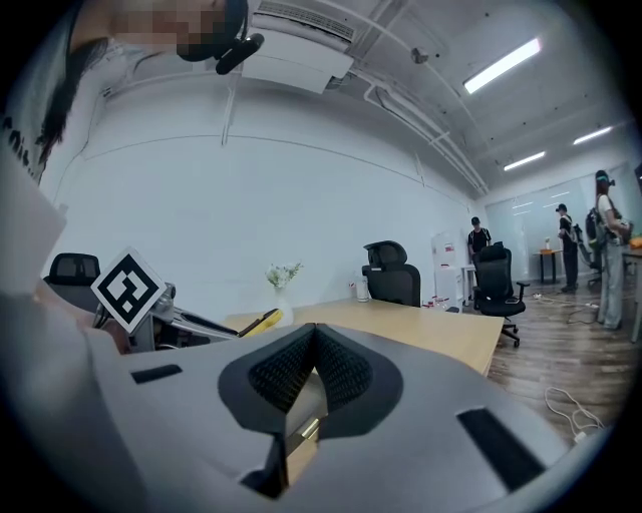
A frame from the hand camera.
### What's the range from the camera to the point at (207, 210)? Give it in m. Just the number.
0.86

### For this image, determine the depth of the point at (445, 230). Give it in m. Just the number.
2.07

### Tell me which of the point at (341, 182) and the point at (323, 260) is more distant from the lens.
point at (341, 182)

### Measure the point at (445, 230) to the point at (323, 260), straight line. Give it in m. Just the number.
2.31

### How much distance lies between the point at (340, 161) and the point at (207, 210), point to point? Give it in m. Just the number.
1.24

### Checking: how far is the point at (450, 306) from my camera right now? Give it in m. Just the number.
1.49

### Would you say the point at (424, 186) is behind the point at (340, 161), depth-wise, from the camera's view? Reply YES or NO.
YES

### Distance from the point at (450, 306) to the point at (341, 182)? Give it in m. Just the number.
1.97

